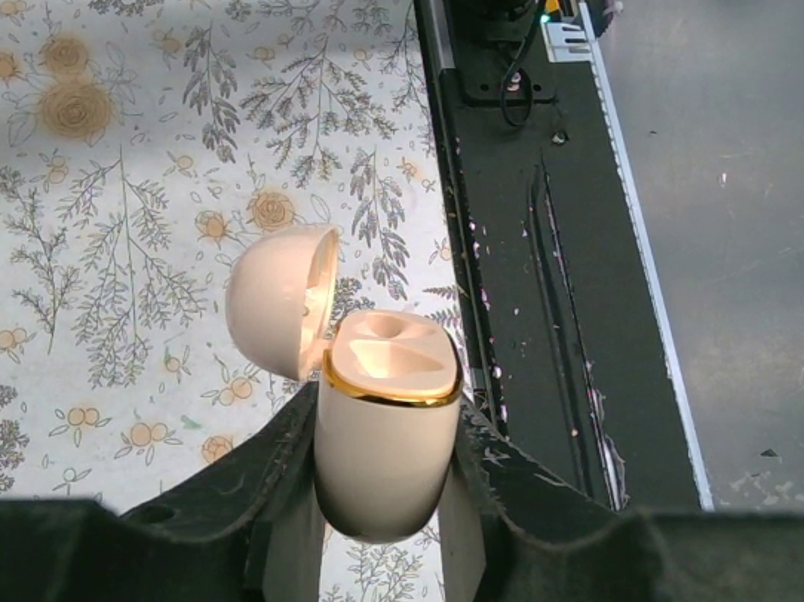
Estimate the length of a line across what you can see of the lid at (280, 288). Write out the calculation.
True span ≈ 2.2 cm
Edge pixels: (268, 370), (290, 227)
Apparent span = sqrt((290 - 268)^2 + (370 - 227)^2) = 145 px
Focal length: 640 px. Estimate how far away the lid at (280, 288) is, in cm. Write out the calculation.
Distance from the camera = focal length * true span / apparent span = 640 * 2.2 / 145 = 9.7 cm
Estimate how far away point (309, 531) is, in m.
0.10
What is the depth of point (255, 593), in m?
0.06
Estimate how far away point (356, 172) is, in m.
0.43
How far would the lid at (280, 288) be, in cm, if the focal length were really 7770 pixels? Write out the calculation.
Distance from the camera = focal length * true span / apparent span = 7770 * 2.2 / 145 = 117.9 cm
